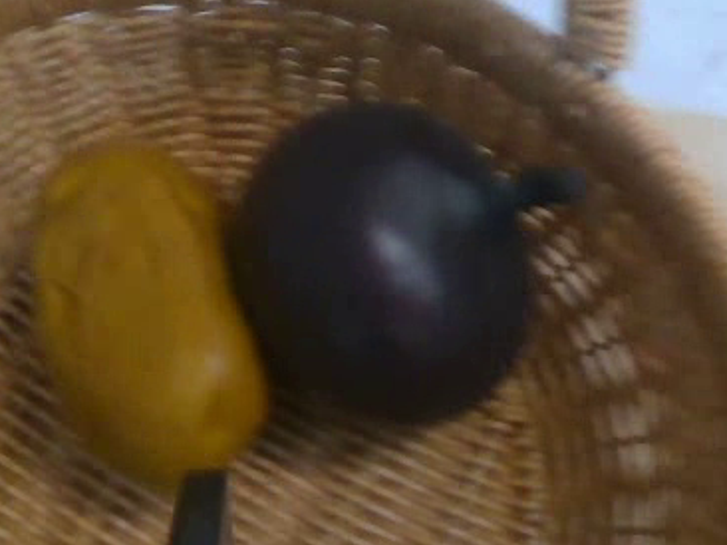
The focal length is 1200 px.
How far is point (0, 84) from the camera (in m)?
0.331
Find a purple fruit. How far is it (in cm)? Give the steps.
Pixel: (386, 265)
Opposite edges: (238, 202), (528, 317)
Size in the image = sqrt((528 - 238)**2 + (317 - 202)**2) = 312 px
True size ~ 7.5 cm
Depth = focal length * true size / size in the image = 1200 * 7.5 / 312 = 28.8 cm
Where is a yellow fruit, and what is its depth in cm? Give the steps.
Pixel: (140, 317)
Opposite edges: (42, 346), (233, 294)
Size in the image = sqrt((233 - 42)**2 + (346 - 294)**2) = 198 px
True size ~ 4.8 cm
Depth = focal length * true size / size in the image = 1200 * 4.8 / 198 = 29.1 cm
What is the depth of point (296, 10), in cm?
32.5
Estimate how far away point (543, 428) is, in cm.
32.7
